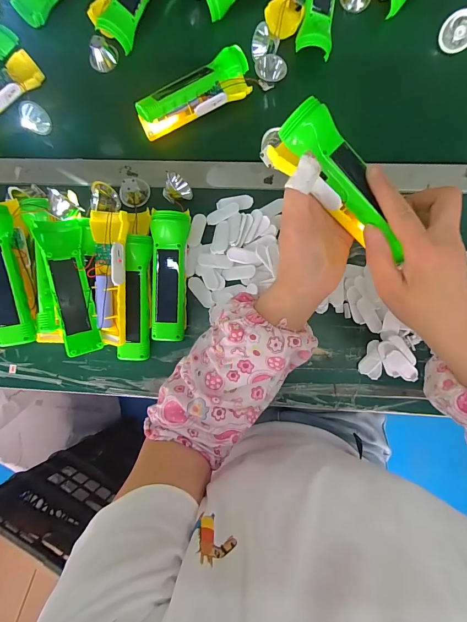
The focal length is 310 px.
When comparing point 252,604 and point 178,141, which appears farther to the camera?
point 178,141

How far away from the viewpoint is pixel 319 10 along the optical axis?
43.2 cm

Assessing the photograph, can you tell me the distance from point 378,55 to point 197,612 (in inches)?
27.66

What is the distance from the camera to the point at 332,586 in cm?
19.4

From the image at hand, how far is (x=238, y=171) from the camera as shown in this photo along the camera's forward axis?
43.8cm

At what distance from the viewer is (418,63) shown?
482mm

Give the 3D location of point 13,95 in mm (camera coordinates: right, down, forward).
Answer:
(-322, -315, 455)

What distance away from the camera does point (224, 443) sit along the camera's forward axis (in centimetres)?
33.7

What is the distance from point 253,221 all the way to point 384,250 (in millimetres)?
195

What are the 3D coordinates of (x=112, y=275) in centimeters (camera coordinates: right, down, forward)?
(-14.0, -4.1, 35.9)

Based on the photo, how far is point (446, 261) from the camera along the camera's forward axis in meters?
0.254

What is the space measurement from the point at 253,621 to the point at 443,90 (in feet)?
2.253

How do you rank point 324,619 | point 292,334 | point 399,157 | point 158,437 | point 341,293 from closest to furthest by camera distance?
1. point 324,619
2. point 292,334
3. point 158,437
4. point 341,293
5. point 399,157

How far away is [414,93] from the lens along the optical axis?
503 mm

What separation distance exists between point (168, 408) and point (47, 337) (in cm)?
22.1

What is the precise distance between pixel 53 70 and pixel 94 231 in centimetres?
32.1

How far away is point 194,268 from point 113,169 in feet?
0.619

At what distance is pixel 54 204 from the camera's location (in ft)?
1.194

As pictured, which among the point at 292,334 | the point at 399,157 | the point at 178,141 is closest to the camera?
the point at 292,334

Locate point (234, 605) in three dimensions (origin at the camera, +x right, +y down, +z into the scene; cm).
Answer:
(0.0, 17.0, 17.9)

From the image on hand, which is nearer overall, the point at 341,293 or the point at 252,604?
the point at 252,604

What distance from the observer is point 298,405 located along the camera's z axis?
1.368 feet
